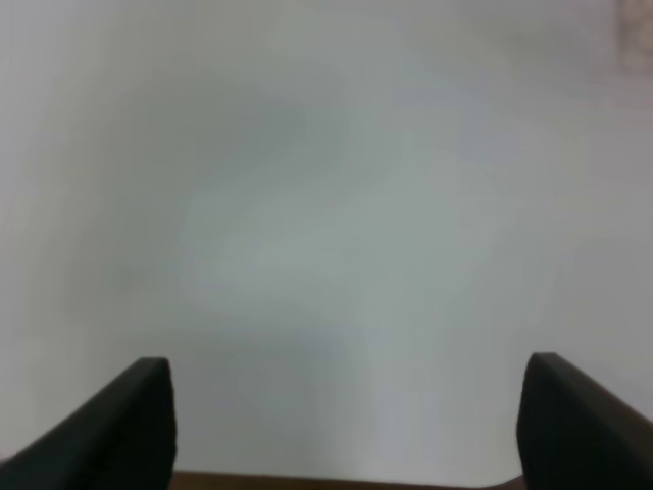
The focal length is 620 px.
Seen from the camera, pixel <221, 402> lies at a depth of 13 inches.
Relative to the camera, pixel <342, 306> sits at a depth of 13 inches.
The camera sees pixel <35, 179> at a depth of 14 inches.
Of pixel <38, 368> and pixel <146, 38>, the more remote from the camera is pixel <146, 38>.
